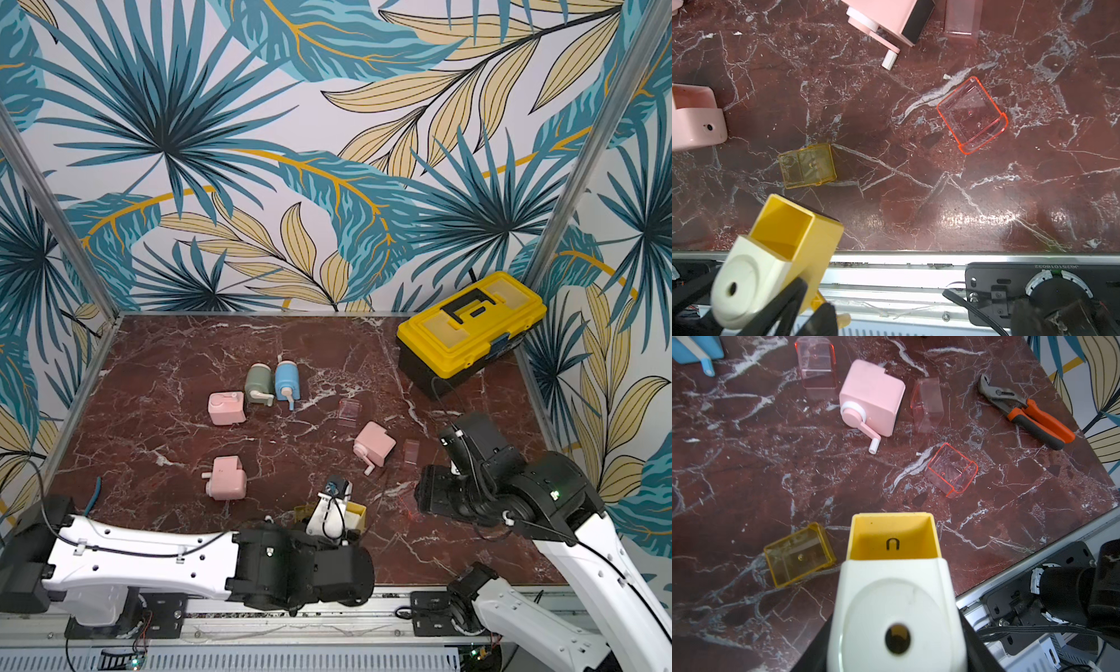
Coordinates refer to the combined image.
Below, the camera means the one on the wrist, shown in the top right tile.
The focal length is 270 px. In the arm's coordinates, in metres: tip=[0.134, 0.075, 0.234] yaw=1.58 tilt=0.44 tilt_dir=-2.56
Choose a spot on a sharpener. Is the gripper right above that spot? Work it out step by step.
Sharpener: at (778, 255)
Going straight down, the gripper lands at: (972, 190)
Gap right in the picture ≈ -0.122 m
Gap up in the picture ≈ -0.020 m
Picture right, in the arm's axes = (cos(yaw), sin(yaw)) = (cos(1.58), sin(1.58)) = (-0.009, 1.000)
Picture up, in the arm's axes = (-sin(yaw), cos(yaw)) = (-1.000, -0.009)
Move = gap right × picture right + gap up × picture up = -0.122 × (-0.009, 1.000) + (-0.020) × (-1.000, -0.009) = (0.021, -0.122) m
Target = tip + move = (0.134, 0.075) + (0.021, -0.122) = (0.155, -0.047) m
Length of the move = √(0.021² + (-0.122)²) = 0.124 m
Lined up (within 0.02 m)? 0.124 ≥ 0.02, so no
